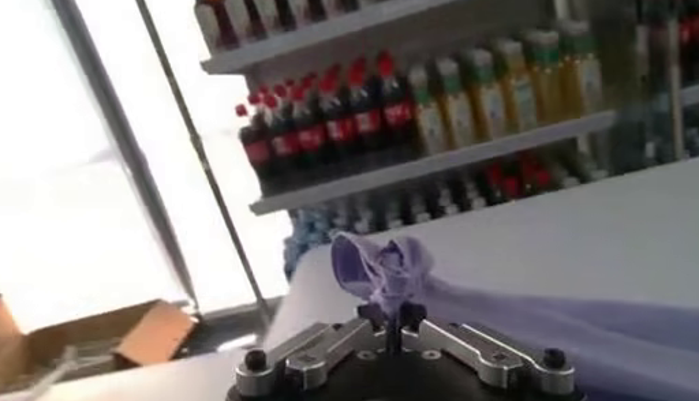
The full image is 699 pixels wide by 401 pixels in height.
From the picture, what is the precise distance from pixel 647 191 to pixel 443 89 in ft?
2.123

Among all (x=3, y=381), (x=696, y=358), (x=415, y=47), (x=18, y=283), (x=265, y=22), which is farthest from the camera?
(x=18, y=283)

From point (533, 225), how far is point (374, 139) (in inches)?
25.57

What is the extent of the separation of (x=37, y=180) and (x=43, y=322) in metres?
0.768

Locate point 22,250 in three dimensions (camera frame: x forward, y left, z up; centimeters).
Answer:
(211.2, 151.6, -23.1)

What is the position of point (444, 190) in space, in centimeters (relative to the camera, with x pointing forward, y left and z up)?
(125.0, -26.5, 2.9)

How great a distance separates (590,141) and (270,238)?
1168 mm

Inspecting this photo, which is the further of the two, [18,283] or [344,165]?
[18,283]

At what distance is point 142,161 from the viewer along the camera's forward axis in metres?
1.888

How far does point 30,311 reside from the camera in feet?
7.356

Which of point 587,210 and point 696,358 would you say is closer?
point 696,358

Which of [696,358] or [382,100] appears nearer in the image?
[696,358]

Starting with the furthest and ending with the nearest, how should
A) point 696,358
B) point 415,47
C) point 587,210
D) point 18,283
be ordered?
1. point 18,283
2. point 415,47
3. point 587,210
4. point 696,358

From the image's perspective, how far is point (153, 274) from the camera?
2.101 meters

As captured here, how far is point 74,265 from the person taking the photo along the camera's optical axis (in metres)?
2.121

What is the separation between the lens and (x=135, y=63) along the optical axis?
175.3cm

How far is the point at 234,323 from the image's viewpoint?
2153 millimetres

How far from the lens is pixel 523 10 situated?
126.9 centimetres

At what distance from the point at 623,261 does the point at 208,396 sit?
37.6 centimetres

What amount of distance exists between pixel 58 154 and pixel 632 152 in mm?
2085

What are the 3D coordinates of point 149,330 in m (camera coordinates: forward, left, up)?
(1.886, 0.831, -0.541)

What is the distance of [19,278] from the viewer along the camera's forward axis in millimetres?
2175

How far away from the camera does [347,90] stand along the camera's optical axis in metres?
1.080
